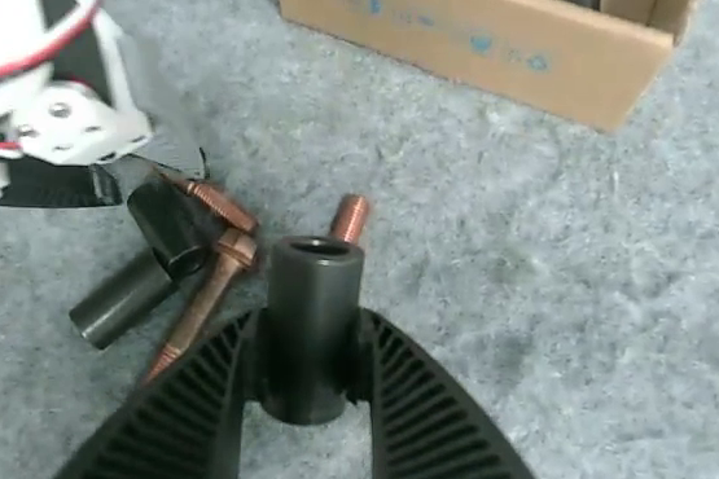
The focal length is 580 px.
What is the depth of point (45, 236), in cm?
22.4
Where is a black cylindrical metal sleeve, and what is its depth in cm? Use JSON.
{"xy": [307, 324], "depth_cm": 11.6}
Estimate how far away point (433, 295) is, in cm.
20.6
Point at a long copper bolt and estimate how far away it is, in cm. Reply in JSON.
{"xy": [354, 209], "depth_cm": 21.6}
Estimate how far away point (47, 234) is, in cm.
22.4
